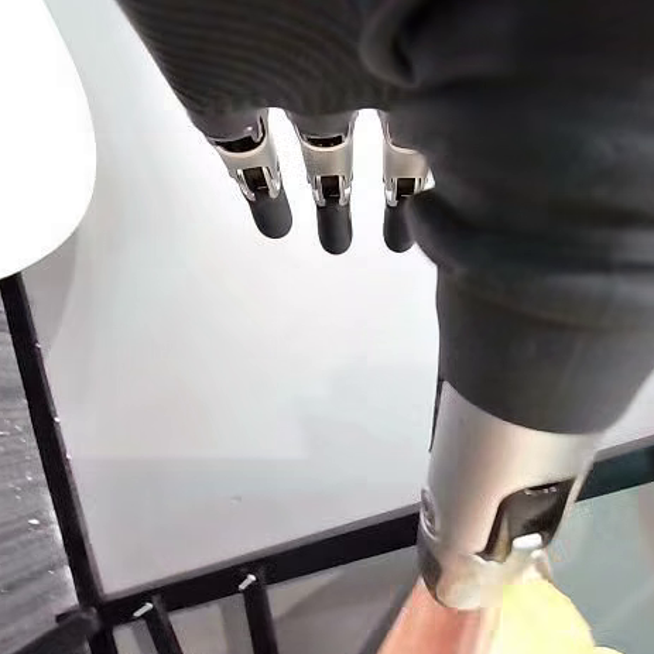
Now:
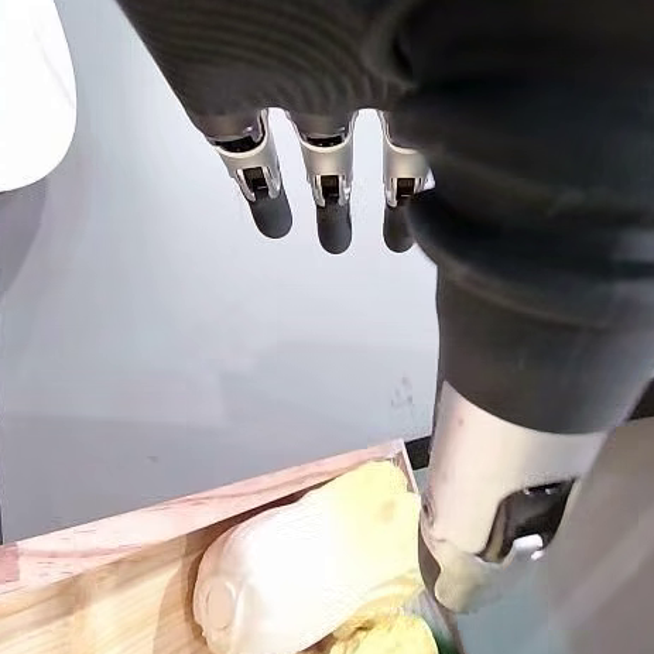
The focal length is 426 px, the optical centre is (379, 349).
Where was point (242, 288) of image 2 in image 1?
[304, 307]
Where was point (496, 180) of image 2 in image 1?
on the gripper
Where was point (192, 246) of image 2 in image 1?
[243, 264]
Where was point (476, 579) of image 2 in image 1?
on the gripper
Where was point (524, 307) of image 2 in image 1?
on the gripper
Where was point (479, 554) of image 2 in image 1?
on the gripper
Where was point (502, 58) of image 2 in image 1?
on the gripper
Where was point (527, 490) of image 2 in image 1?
on the gripper
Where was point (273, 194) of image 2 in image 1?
on the gripper
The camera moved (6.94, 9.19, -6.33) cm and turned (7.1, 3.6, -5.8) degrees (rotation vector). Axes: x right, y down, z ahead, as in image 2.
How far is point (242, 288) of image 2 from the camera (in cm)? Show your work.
Same point in image 1: (304, 307)
Lens distortion: small
Corrected for the turn = (304, 307) rotated by (-7.1, -3.6, 5.8) degrees = (279, 351)
Disparity in y = 351 − 288 = 63 px
Pixels from centre = 351 − 349 = 2 px
Depth = (focal length × move down − pixels from centre × move ahead) ÷ disparity = (426 × 9.19 − 2 × (-6.33)) ÷ 63 = (3914.94 − (-12.66)) ÷ 63 = 3927.6 ÷ 63 = 62.3 cm
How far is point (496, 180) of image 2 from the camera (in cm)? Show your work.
Same point in image 1: it moves with the camera, so can't triangulate
Estimated depth ≈ 5.5 cm
